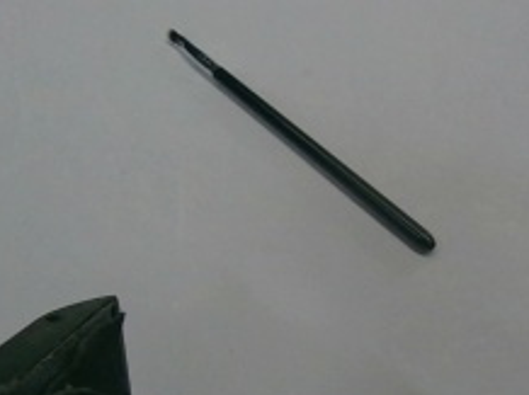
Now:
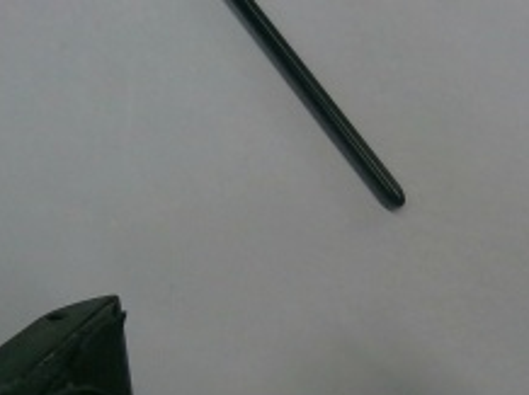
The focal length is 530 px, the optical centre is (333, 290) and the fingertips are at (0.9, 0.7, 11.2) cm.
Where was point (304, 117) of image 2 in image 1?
[333, 192]
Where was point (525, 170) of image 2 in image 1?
out of view
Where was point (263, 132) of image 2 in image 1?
[298, 209]
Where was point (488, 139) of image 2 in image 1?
[502, 181]
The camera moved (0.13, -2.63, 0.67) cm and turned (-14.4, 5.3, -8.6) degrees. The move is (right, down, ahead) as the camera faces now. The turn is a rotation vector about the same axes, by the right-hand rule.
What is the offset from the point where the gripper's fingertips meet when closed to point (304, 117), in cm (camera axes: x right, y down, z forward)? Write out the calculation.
Match in image 1: (333, 192)
Lens distortion: small
Corrected for the turn = (333, 192) rotated by (14.4, -5.3, 8.6) degrees = (308, 42)
Shift in y = 42 − 117 = -75 px
Pixels from centre = 42 − 290 = -248 px
Depth = (focal length × move down − pixels from centre × move ahead) ÷ shift = (530 × (-2.63) − (-248) × 0.67) ÷ (-75) = (-1393.9 − (-166.16)) ÷ (-75) = -1227.74 ÷ (-75) = 16.4 cm
Right of the camera = (x − centre x) × depth ÷ focal length = (304 − 333) × 16.4 ÷ 530 = -0.9 cm
Down from the camera = (y − centre y) × depth ÷ focal length = (117 − 290) × 16.4 ÷ 530 = -5.4 cm
Offset = (right, down, depth) − fingertips = (-0.9, -5.4, 16.4) − (0.9, 0.7, 11.2) = (-1.8, -6.1, 5.2) cm
Would closing now pinch that exact spot? no
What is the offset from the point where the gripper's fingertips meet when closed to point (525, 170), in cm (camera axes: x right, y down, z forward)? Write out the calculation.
Match in image 1: out of view, so can't triangulate
Depth by eye ≈ 16.4 cm
Right of the camera = (x − centre x) × depth ÷ focal length = (525 − 333) × 16.4 ÷ 530 = 5.9 cm
Down from the camera = (y − centre y) × depth ÷ focal length = (170 − 290) × 16.4 ÷ 530 = -3.7 cm
Offset = (right, down, depth) − fingertips = (5.9, -3.7, 16.4) − (0.9, 0.7, 11.2) = (5.0, -4.4, 5.2) cm
Would closing now pinch that exact spot? no
